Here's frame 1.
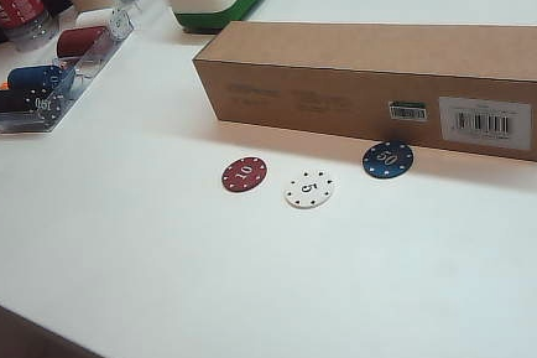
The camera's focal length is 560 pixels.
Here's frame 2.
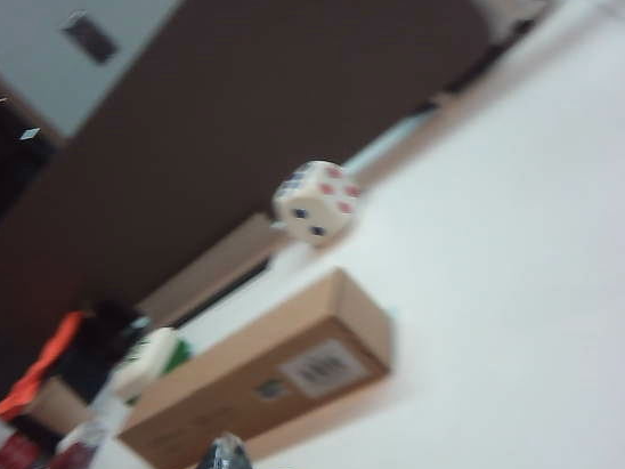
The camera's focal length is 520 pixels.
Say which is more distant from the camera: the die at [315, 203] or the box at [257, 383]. the die
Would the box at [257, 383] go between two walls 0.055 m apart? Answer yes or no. no
